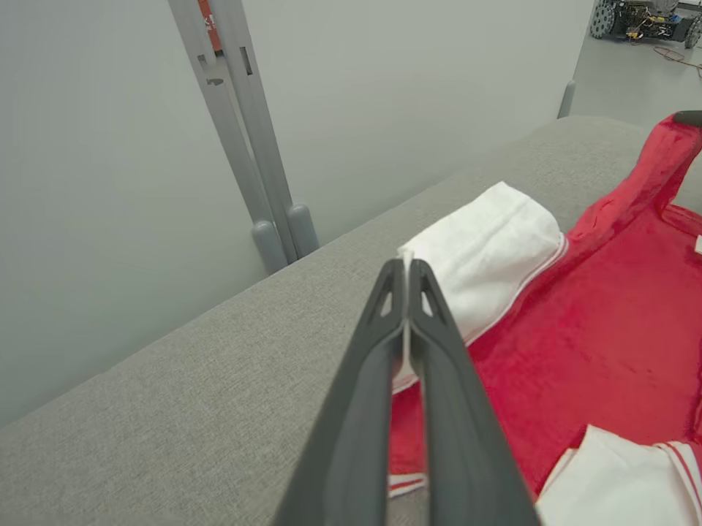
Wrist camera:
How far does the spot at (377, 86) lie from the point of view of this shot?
58.8 cm
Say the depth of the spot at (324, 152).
60.9 cm
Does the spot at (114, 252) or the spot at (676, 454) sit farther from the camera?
The spot at (114, 252)
